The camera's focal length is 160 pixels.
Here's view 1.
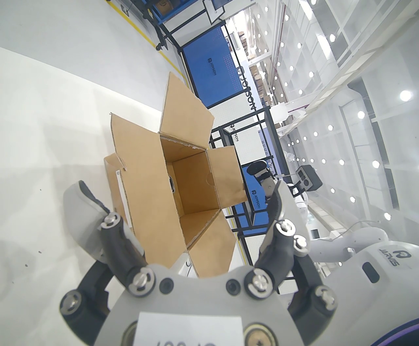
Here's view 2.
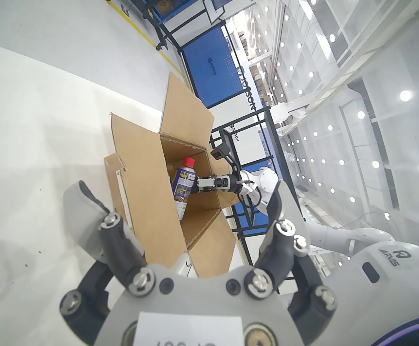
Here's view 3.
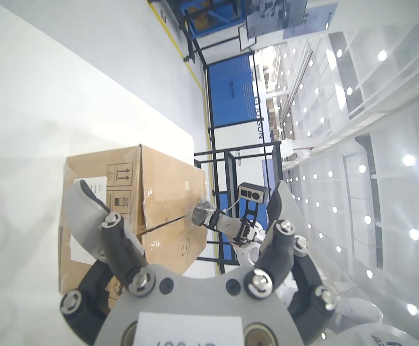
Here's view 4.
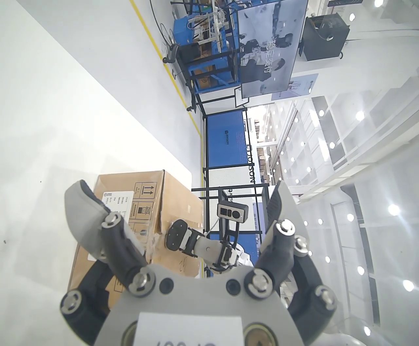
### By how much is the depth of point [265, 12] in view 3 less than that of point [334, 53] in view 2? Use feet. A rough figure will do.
5 ft.

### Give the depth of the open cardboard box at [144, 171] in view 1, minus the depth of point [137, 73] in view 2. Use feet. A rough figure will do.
-5 ft.

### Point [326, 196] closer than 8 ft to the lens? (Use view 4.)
No.

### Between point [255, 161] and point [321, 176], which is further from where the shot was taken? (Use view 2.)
Point [321, 176].

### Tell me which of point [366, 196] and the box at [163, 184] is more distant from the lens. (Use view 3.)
Point [366, 196].

